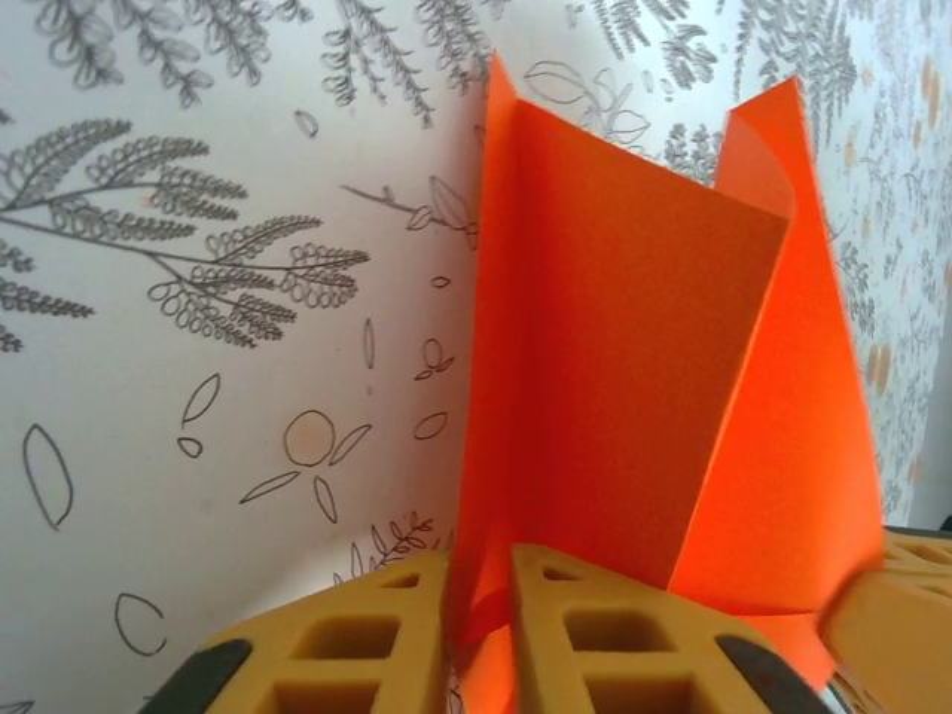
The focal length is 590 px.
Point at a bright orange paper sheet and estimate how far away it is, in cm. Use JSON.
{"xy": [670, 432], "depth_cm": 7.7}
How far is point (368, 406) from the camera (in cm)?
10.2
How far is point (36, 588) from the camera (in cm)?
7.1
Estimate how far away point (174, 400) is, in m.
0.080
